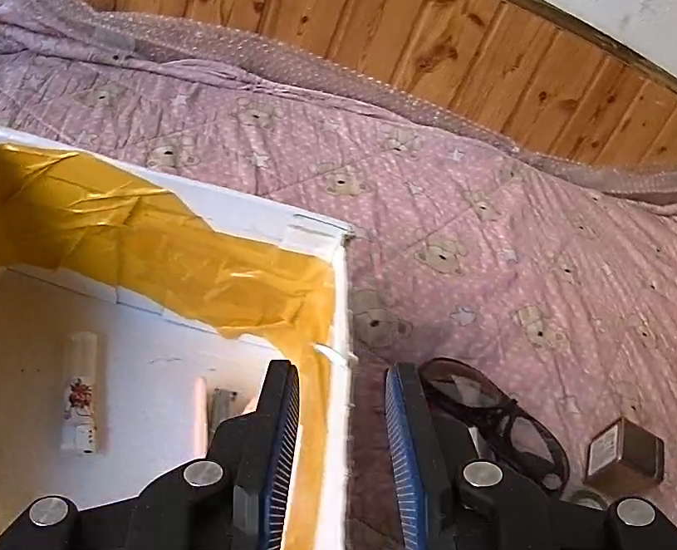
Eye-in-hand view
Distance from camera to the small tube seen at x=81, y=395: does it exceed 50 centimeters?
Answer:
no
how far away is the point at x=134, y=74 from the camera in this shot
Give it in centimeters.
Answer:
54.0
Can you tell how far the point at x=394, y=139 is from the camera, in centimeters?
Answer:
62.3
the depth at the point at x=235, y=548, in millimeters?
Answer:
71
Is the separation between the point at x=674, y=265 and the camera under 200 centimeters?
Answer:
yes
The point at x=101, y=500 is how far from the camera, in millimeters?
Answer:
240
